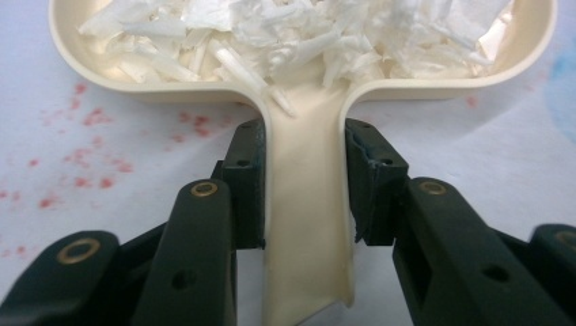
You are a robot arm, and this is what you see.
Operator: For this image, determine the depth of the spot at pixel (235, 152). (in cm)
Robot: 7.7 cm
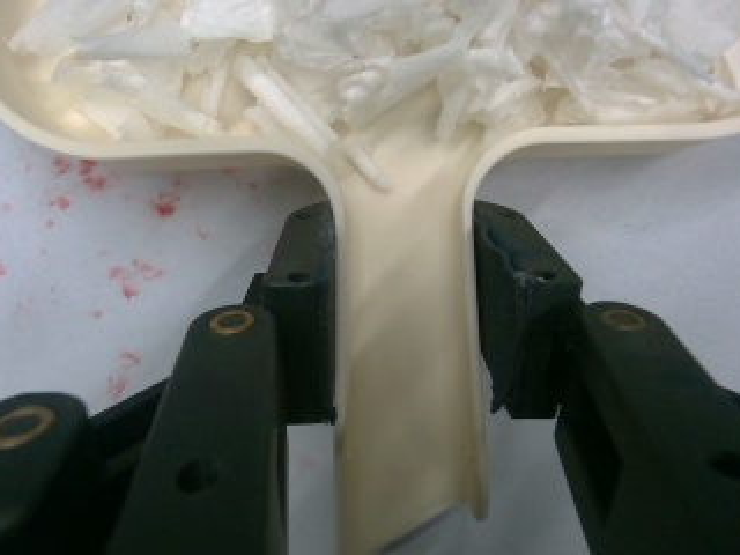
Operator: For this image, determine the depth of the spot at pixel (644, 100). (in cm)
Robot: 9.8 cm
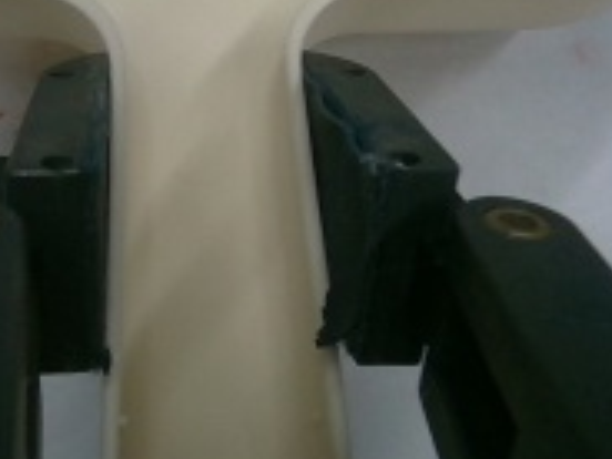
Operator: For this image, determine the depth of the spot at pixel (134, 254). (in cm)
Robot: 9.7 cm
